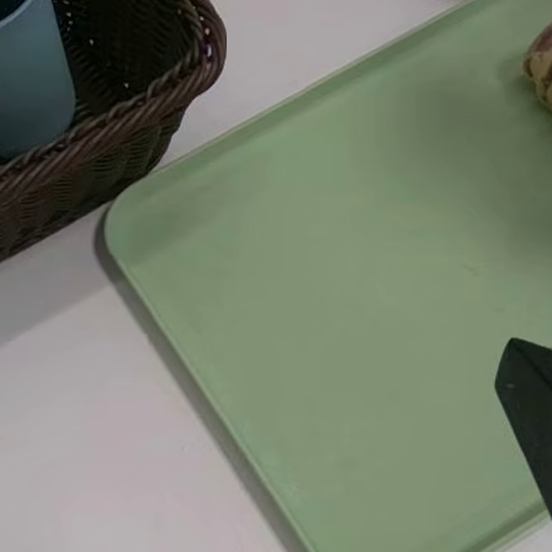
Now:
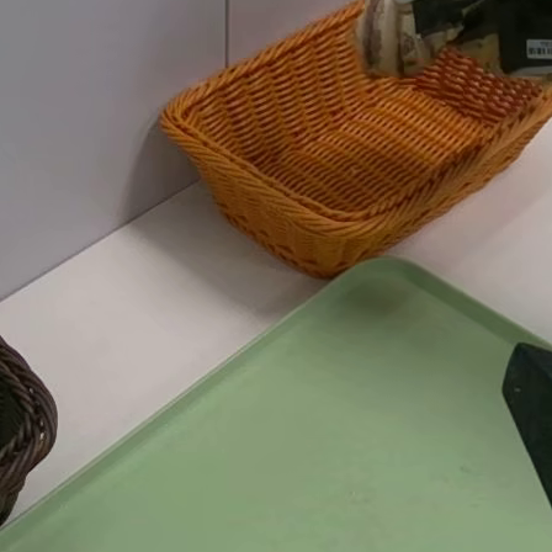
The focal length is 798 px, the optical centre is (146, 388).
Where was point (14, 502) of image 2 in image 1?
[165, 149]
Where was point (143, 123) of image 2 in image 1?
out of view
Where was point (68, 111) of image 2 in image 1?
out of view
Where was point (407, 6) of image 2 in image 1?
out of view
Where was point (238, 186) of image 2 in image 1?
out of view
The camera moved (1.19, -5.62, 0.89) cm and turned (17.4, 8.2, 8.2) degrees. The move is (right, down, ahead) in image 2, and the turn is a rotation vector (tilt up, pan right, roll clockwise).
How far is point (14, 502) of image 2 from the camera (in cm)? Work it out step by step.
Match in image 1: (165, 149)
Lens distortion: small
Corrected for the turn = (165, 149) rotated by (-17.4, -8.2, -8.2) degrees = (35, 405)
Shift in y = 405 − 502 = -97 px
Pixels from centre = 405 − 388 = 17 px
Depth = (focal length × move down − pixels from centre × move ahead) / shift = (798 × (-5.62) − 17 × 0.89) / (-97) = (-4484.76 − 15.13) / (-97) = -4499.89 / (-97) = 46.4 cm
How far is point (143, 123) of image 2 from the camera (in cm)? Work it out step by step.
Match in image 1: out of view, so can't triangulate
Estimated depth ≈ 58.1 cm
